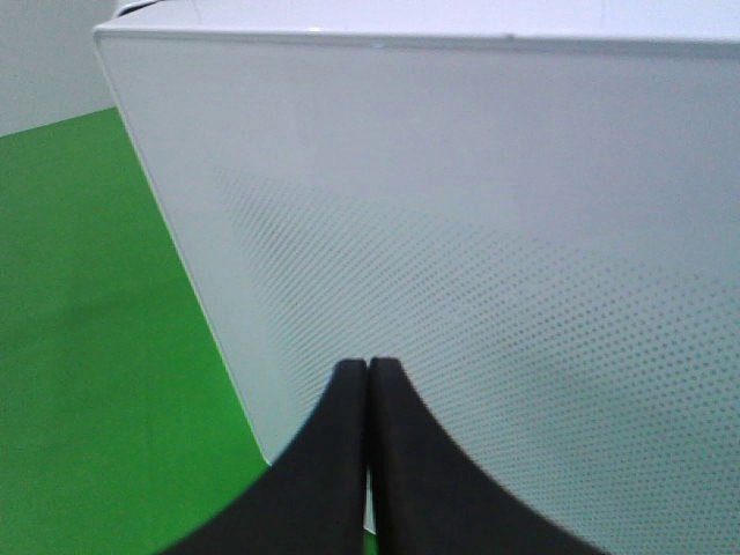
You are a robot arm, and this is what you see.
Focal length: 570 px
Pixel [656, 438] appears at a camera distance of 14 centimeters.
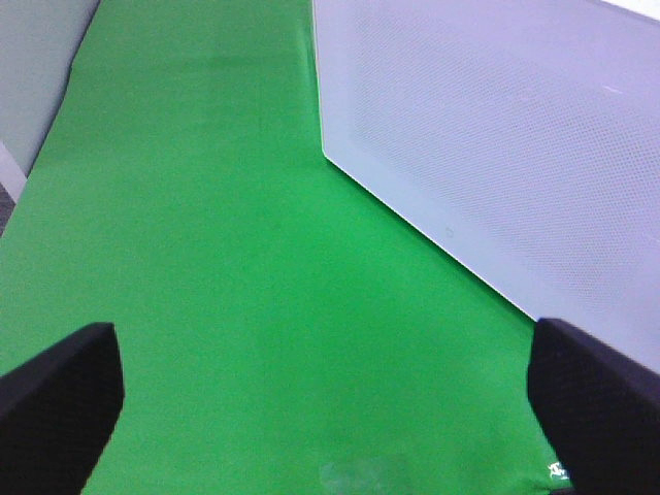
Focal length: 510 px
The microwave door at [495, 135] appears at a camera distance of 33 centimeters.
